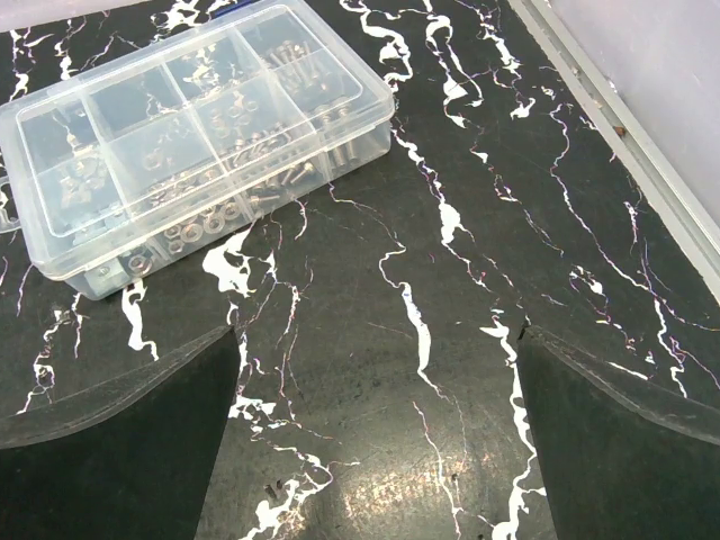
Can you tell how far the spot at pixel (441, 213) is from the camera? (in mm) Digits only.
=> 276
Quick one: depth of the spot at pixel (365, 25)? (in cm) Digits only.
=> 37.3
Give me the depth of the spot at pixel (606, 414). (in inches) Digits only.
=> 3.4
